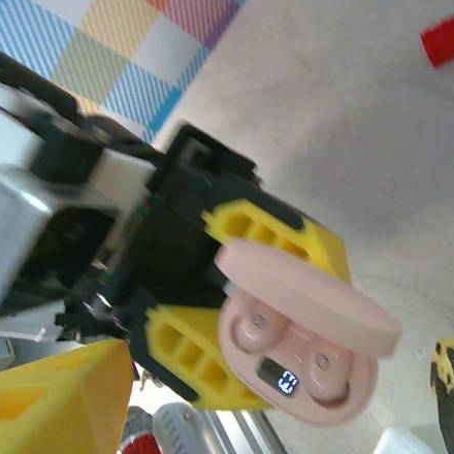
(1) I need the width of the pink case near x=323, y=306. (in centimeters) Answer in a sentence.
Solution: Width-wise, the pink case near x=323, y=306 comes in at 5.7 centimeters.
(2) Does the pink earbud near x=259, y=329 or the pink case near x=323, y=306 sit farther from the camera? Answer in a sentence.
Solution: From the camera's viewpoint, the farther of the pink earbud near x=259, y=329 and the pink case near x=323, y=306 is the pink earbud.
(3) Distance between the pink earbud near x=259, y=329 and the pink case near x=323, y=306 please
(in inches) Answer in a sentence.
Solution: The distance separating the pink earbud near x=259, y=329 and the pink case near x=323, y=306 is roughly 1.5 inches.
